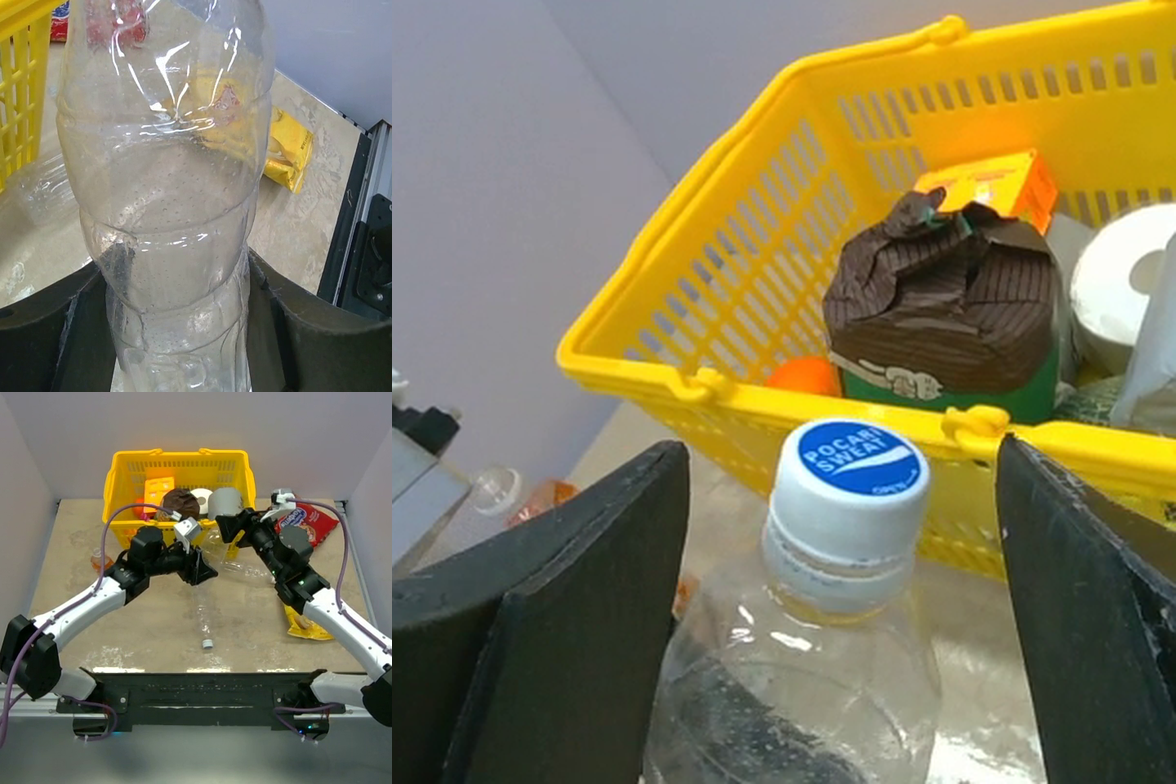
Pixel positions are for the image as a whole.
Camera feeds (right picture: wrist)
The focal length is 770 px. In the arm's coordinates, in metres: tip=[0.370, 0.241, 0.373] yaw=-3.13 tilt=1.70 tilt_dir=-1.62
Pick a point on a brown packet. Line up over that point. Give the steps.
Brown packet: pixel (941, 304)
Spot straight below the gripper: (838, 455)
Gap right in the picture: about -0.003 m
Gap up in the picture: about 0.167 m
Picture right, in the arm's axes = (cos(yaw), sin(yaw)) = (cos(-3.13), sin(-3.13)) = (-1.000, -0.012)
Picture up, in the arm's axes = (-sin(yaw), cos(yaw)) = (0.012, -1.000)
Move = gap right * picture right + gap up * picture up = -0.003 * (-1.000, -0.012) + 0.167 * (0.012, -1.000) = (0.005, -0.167) m
Target = tip + move = (0.370, 0.241) + (0.005, -0.167) = (0.375, 0.074) m
Distance to move = sqrt(0.005^2 + (-0.167)^2) = 0.167 m
Lined up before the move (within 0.02 m)? 0.167 >= 0.02, so no
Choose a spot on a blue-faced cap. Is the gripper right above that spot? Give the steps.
Blue-faced cap: pixel (858, 456)
Spot straight below the gripper: (838, 455)
Gap right in the picture: about 0.005 m
Gap up in the picture: about -0.002 m
Picture right, in the arm's axes = (cos(yaw), sin(yaw)) = (cos(-3.13), sin(-3.13)) = (-1.000, -0.012)
Picture up, in the arm's axes = (-sin(yaw), cos(yaw)) = (0.012, -1.000)
Move = gap right * picture right + gap up * picture up = 0.005 * (-1.000, -0.012) + (-0.002) * (0.012, -1.000) = (-0.005, 0.002) m
Target = tip + move = (0.370, 0.241) + (-0.005, 0.002) = (0.365, 0.243) m
Distance to move = sqrt((-0.005)^2 + 0.002^2) = 0.005 m
Lined up (within 0.02 m)? 0.005 < 0.02, so yes
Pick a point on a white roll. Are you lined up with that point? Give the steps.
White roll: pixel (1126, 284)
Spot straight below the gripper: (838, 455)
Gap right in the picture: about 0.081 m
Gap up in the picture: about 0.284 m
Picture right, in the arm's axes = (cos(yaw), sin(yaw)) = (cos(-3.13), sin(-3.13)) = (-1.000, -0.012)
Picture up, in the arm's axes = (-sin(yaw), cos(yaw)) = (0.012, -1.000)
Move = gap right * picture right + gap up * picture up = 0.081 * (-1.000, -0.012) + 0.284 * (0.012, -1.000) = (-0.078, -0.285) m
Target = tip + move = (0.370, 0.241) + (-0.078, -0.285) = (0.292, -0.044) m
Distance to move = sqrt((-0.078)^2 + (-0.285)^2) = 0.295 m
Lined up (within 0.02 m)? 0.295 >= 0.02, so no
